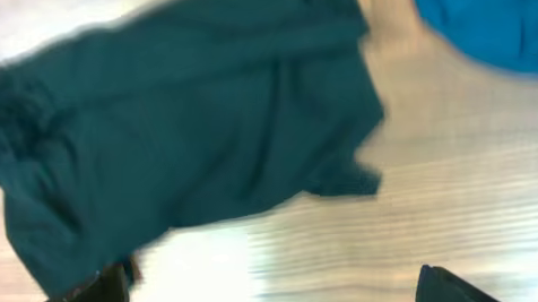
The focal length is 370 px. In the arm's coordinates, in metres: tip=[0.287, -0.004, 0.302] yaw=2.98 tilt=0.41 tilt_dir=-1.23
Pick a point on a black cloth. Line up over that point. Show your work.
Black cloth: pixel (191, 113)
Spot straight below the gripper: (340, 160)
Error right in the image ≈ -0.179 m
Error up in the image ≈ 0.051 m
Image right, in the arm's axes = (cos(yaw), sin(yaw)) = (cos(2.98), sin(2.98)) = (-0.987, 0.161)
Image up, in the arm's axes = (-sin(yaw), cos(yaw)) = (-0.161, -0.987)
Move = error right · image right + error up · image up = -0.179 · (-0.987, 0.161) + 0.051 · (-0.161, -0.987) = (0.168, -0.079) m
Target = tip + move = (0.287, -0.004) + (0.168, -0.079) = (0.455, -0.083) m
Length of the move = √(0.168² + (-0.079)²) = 0.186 m
Lined up before moving (within 0.02 m)? 0.186 ≥ 0.02, so no
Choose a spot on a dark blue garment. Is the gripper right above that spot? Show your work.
Dark blue garment: pixel (536, 6)
Spot straight below the gripper: (340, 160)
Error right in the image ≈ 0.175 m
Error up in the image ≈ 0.149 m
Image right, in the arm's axes = (cos(yaw), sin(yaw)) = (cos(2.98), sin(2.98)) = (-0.987, 0.161)
Image up, in the arm's axes = (-sin(yaw), cos(yaw)) = (-0.161, -0.987)
Move = error right · image right + error up · image up = 0.175 · (-0.987, 0.161) + 0.149 · (-0.161, -0.987) = (-0.197, -0.119) m
Target = tip + move = (0.287, -0.004) + (-0.197, -0.119) = (0.090, -0.123) m
Length of the move = √((-0.197)² + (-0.119)²) = 0.230 m
Lined up (within 0.02 m)? 0.230 ≥ 0.02, so no
